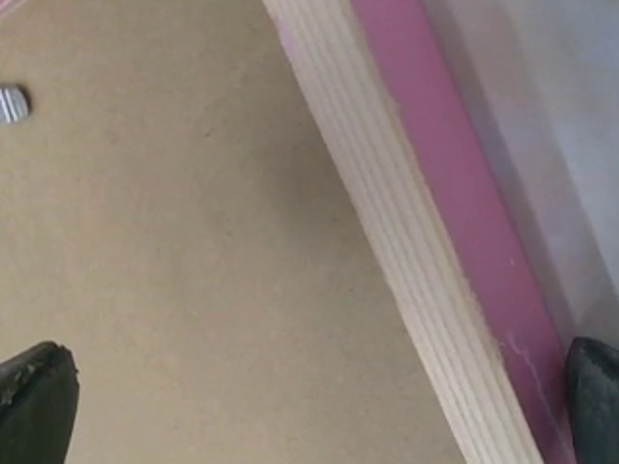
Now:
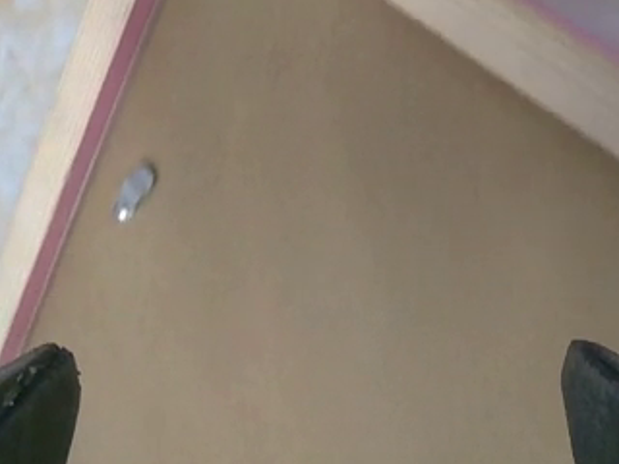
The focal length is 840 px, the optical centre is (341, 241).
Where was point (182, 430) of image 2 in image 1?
out of view
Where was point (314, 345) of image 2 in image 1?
out of view
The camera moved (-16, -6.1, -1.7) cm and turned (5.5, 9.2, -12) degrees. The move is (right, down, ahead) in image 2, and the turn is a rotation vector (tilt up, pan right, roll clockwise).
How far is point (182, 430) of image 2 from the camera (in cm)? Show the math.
Match in image 1: out of view, so can't triangulate
Estimated depth: about 28.3 cm
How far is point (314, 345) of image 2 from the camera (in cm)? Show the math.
Match in image 1: out of view, so can't triangulate
Estimated depth: about 25.0 cm
